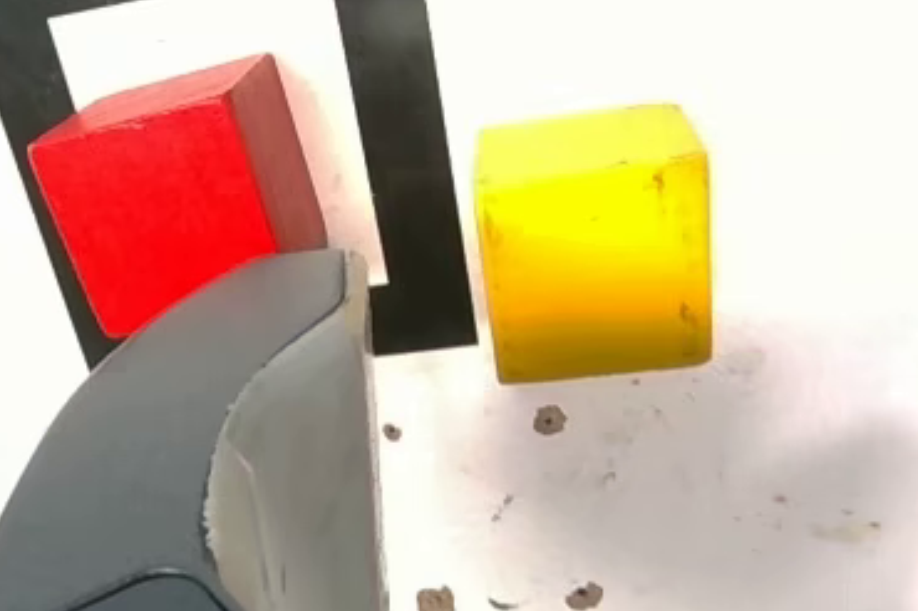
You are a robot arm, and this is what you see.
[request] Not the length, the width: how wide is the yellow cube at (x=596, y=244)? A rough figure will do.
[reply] 0.04 m
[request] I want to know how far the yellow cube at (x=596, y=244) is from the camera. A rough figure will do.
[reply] 0.17 m
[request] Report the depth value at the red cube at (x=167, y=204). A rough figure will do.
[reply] 0.18 m
